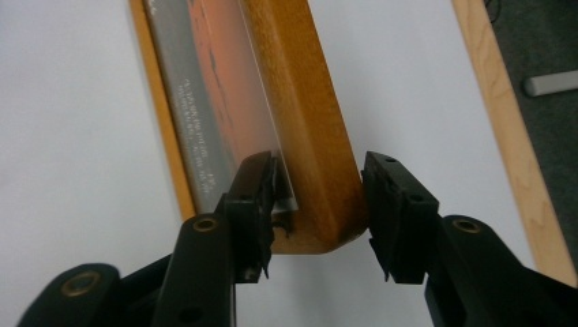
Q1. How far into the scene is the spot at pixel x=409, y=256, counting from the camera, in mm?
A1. 77

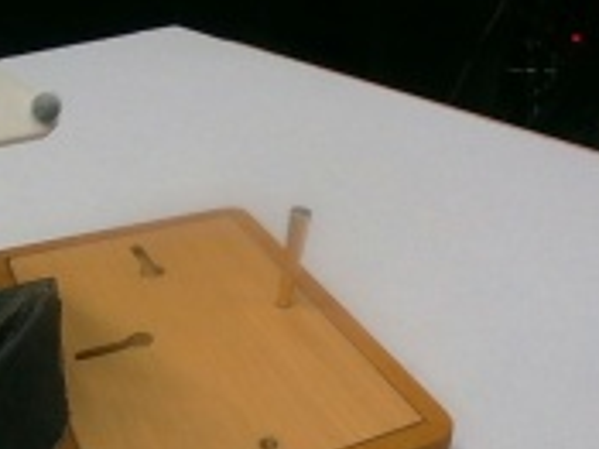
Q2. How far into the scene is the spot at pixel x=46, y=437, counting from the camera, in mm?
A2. 86

